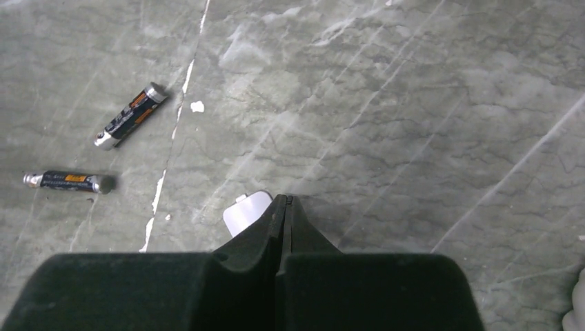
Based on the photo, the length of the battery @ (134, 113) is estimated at 4 centimeters.
